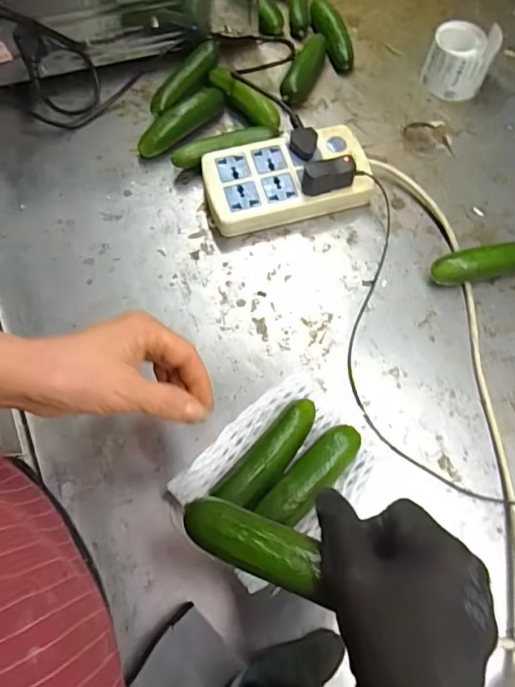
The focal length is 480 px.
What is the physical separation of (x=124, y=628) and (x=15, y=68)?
0.612 meters

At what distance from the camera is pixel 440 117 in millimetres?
574

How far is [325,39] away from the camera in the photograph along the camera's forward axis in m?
0.591

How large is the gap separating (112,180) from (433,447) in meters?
0.451

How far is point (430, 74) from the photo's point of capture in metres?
0.569

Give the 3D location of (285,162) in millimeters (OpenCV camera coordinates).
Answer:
(32, -205, 523)

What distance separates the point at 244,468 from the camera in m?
0.402

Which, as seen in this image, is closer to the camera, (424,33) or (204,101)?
(204,101)

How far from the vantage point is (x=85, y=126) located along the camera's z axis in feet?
1.887

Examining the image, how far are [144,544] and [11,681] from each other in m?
0.214

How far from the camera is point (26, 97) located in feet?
1.885

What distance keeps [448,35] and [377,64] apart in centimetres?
9.8

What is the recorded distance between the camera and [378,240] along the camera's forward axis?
20.57 inches

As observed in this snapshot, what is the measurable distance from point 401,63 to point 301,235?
0.993ft

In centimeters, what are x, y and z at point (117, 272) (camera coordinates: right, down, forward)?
(-14.9, -7.7, 51.2)

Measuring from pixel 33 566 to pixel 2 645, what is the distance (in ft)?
0.148

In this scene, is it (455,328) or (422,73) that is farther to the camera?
(422,73)

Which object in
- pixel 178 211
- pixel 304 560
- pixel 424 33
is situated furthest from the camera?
pixel 424 33

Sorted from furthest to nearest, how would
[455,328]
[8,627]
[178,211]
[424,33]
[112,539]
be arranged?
[424,33]
[178,211]
[455,328]
[112,539]
[8,627]

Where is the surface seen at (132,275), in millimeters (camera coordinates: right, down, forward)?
(-133, -75, 509)

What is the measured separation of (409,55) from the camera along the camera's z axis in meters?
0.610

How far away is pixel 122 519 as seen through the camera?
17.27 inches

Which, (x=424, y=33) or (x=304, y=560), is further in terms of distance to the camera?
(x=424, y=33)
